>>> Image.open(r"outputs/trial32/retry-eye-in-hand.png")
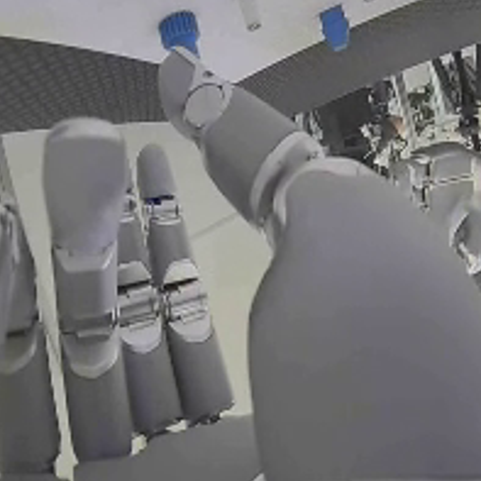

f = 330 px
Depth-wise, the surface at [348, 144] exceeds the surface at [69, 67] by 1506 mm.
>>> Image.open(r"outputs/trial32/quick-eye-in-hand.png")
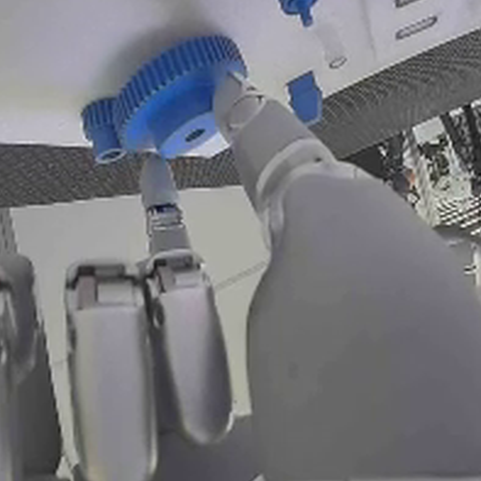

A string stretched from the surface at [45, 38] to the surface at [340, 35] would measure 141 mm.
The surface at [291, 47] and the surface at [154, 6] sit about 84 mm from each other.
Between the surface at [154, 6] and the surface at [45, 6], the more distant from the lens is the surface at [154, 6].
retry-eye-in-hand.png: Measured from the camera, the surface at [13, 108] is 186 mm away.
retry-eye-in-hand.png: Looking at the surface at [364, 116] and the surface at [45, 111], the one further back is the surface at [364, 116].
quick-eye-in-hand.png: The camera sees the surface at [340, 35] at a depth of 158 mm.
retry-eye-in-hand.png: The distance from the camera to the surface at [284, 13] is 207 mm.
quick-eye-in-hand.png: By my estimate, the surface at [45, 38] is 91 mm from the camera.
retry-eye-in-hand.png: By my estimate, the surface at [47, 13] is 114 mm from the camera.
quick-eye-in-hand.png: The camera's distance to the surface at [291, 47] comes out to 160 mm.
